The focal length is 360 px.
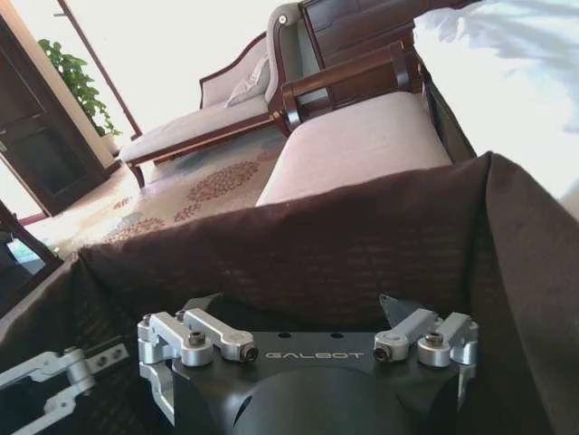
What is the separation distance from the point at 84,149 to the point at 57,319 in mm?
4294

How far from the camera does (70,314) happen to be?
36.1cm

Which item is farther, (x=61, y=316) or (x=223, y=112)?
(x=223, y=112)

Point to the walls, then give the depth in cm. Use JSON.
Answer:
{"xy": [317, 236], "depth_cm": 30.3}

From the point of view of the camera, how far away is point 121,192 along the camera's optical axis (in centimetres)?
345.4

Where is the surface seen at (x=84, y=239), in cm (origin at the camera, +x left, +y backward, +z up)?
(149.8, -262.9, -14.2)

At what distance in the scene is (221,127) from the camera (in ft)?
9.328

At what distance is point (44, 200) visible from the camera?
11.446ft

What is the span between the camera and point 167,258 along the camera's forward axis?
0.363 m

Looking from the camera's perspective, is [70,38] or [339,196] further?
[70,38]

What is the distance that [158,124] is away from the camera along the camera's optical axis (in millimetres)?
3724

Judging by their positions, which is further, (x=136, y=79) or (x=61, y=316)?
(x=136, y=79)

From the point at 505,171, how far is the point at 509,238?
0.048 metres

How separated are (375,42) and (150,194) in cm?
214.2

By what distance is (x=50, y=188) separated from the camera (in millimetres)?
3581

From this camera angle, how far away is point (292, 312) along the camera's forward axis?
1.193 ft

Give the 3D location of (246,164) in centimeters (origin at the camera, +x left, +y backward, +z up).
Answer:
(29.8, -271.1, 42.8)
